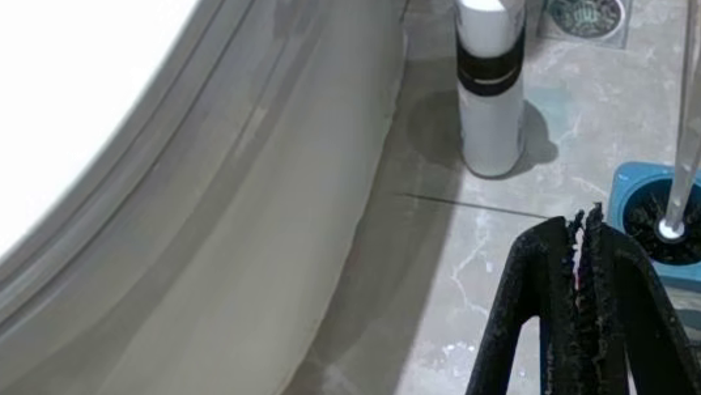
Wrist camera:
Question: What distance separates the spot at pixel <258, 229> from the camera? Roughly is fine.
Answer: Roughly 65 centimeters.

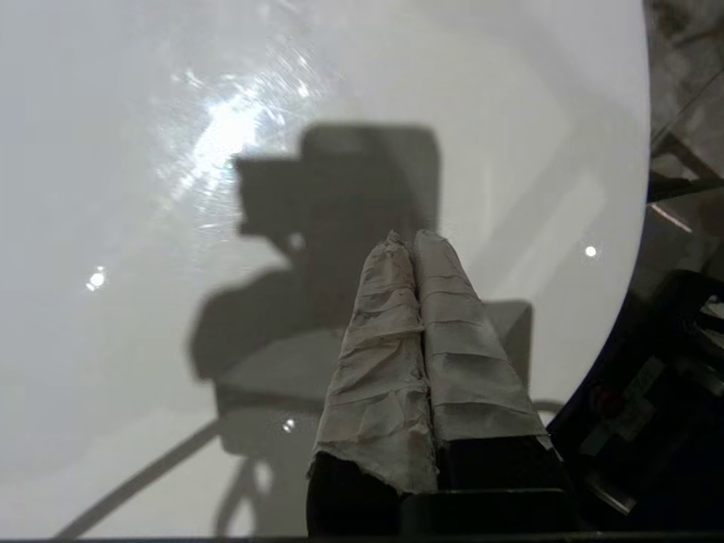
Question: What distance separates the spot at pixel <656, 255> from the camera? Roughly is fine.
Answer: Roughly 41 centimeters.

